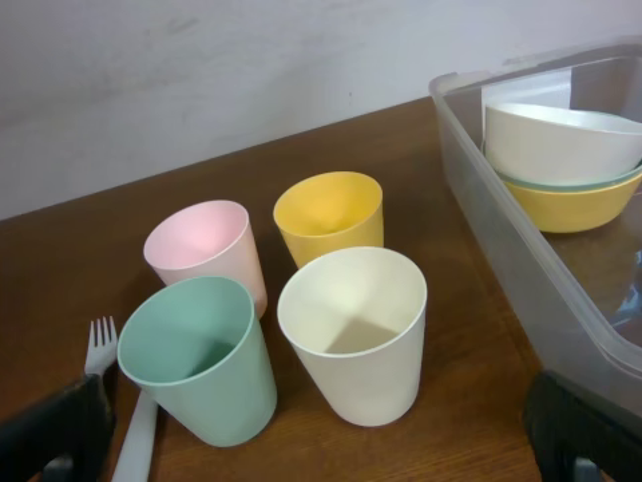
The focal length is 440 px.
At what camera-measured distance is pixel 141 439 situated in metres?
0.277

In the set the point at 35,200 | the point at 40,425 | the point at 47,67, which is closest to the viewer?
the point at 40,425

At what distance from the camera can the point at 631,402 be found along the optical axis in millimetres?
167

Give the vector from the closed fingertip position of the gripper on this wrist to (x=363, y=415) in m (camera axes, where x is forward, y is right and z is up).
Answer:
(0.150, 0.024, -0.065)

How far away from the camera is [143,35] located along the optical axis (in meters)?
0.508

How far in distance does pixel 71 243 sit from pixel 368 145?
376 millimetres

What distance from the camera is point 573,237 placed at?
0.337 meters

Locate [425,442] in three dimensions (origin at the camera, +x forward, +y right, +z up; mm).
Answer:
(241, 59, -112)

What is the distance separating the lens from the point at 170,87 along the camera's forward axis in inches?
21.51

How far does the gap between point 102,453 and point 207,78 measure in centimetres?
53.0

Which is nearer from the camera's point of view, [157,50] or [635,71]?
[635,71]

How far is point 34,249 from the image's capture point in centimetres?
52.2

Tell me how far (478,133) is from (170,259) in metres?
0.300

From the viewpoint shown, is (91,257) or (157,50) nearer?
(91,257)

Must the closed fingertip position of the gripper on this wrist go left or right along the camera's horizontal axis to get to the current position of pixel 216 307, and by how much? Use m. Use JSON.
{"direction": "left", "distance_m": 0.066}

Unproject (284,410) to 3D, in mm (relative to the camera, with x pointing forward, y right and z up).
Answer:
(276, -23, -108)

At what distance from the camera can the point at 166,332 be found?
0.266 metres

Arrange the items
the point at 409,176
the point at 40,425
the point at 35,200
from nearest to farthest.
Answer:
the point at 40,425
the point at 409,176
the point at 35,200

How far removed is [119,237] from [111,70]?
0.206 meters

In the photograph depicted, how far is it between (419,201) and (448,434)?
9.25 inches

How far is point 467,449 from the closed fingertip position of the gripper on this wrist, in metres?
0.177

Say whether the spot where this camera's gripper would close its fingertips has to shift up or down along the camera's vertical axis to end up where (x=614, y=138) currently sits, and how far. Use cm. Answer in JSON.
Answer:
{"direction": "up", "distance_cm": 10.3}

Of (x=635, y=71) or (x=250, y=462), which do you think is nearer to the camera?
(x=250, y=462)

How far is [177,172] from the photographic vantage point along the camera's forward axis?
0.605 metres

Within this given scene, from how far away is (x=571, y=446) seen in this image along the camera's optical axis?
79 mm

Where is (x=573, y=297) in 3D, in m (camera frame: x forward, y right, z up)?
(0.184, 0.108, -0.024)

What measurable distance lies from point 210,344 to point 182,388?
82 millimetres
